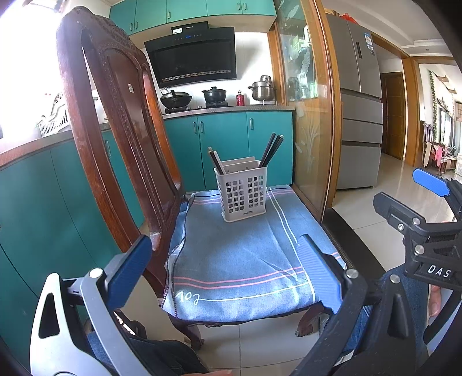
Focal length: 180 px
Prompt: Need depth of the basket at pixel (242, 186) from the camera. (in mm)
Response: Maybe 490 millimetres.

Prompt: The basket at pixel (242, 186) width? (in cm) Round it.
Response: Best guess: 14 centimetres.

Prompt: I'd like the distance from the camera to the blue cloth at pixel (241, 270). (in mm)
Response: Close to 345 millimetres.

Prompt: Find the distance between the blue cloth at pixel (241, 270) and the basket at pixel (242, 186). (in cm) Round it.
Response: Roughly 23 centimetres in a straight line.

